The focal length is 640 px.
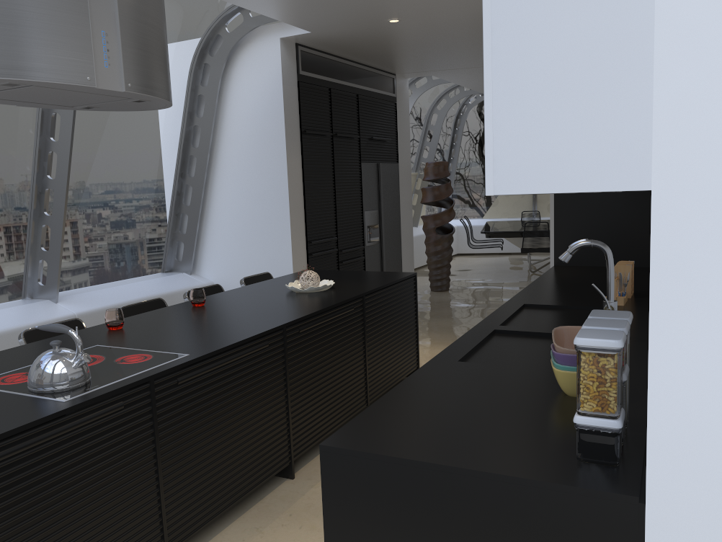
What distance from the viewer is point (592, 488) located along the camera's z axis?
4.74 ft

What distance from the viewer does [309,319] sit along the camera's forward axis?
356cm

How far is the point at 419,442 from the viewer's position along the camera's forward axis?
174 centimetres

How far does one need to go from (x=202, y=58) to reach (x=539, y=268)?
6.56 m

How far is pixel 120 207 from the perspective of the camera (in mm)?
5867

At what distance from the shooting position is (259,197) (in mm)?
6125

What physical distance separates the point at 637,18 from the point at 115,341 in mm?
2650

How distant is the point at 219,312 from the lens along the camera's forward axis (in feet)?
12.2

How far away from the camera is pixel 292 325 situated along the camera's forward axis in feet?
11.2

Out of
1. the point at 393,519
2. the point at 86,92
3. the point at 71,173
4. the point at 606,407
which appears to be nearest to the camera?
the point at 606,407

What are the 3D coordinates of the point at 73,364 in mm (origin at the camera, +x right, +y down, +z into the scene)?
(-1075, 349, 2382)

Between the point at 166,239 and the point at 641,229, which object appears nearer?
the point at 641,229

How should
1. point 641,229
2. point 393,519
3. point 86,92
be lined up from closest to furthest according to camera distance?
point 393,519, point 86,92, point 641,229

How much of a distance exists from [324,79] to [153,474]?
190 inches

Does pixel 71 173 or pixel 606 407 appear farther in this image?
pixel 71 173

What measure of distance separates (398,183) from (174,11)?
138 inches

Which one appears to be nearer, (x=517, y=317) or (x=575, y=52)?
(x=575, y=52)

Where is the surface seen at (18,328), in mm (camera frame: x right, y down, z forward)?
(-2502, 418, 4655)

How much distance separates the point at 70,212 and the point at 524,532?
4.94 meters

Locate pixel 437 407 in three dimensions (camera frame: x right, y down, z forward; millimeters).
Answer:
(238, 427, 2002)

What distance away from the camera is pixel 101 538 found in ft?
7.53

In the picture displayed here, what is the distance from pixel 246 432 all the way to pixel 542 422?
5.45ft

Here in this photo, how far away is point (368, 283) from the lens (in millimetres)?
4550
